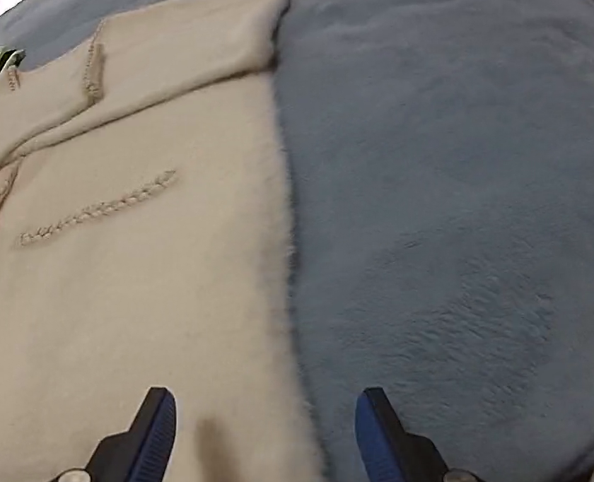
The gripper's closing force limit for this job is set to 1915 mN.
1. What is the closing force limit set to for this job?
1915 mN
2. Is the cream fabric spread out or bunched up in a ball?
It is spread out mostly flat, with part of it folded over near the top.
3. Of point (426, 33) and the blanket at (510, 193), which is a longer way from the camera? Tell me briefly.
Depth comparison of point (426, 33) and the blanket at (510, 193): the farther is point (426, 33).
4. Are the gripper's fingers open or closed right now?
The gripper is open, with a wide gap between its two fingers.
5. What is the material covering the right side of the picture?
It is a soft, fuzzy blue-grey fabric that looks like a plush blanket.
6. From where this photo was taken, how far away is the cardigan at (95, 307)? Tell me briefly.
The cardigan at (95, 307) appears at a camera distance of 202 mm.
